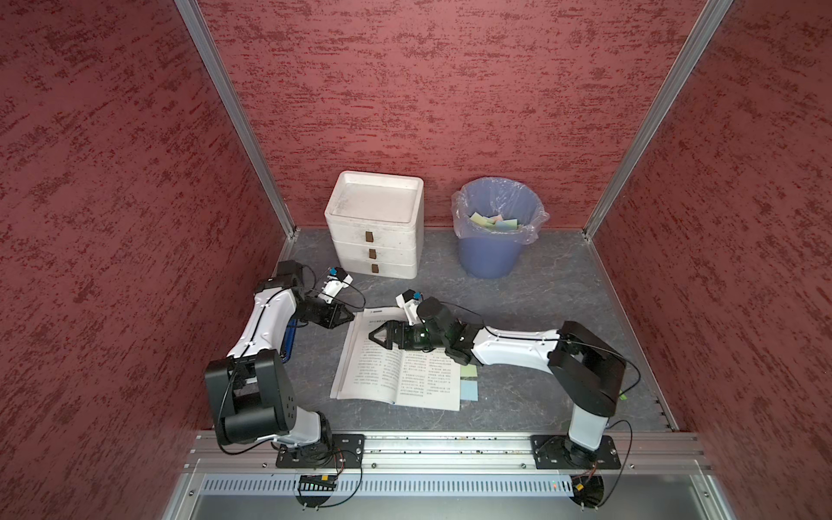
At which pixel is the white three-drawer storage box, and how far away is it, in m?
(376, 228), 0.907 m
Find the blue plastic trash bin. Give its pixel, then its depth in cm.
(494, 232), 84.6 cm
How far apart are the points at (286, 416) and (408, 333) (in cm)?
33.6
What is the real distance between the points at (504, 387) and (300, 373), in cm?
56.3
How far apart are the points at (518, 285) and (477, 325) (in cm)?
45.1
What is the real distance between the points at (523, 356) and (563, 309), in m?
0.542
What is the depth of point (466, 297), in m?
1.042
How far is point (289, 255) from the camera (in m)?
1.170
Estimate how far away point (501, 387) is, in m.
0.857
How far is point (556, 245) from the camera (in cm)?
118.2
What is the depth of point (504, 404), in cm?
82.8
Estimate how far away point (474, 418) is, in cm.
80.6
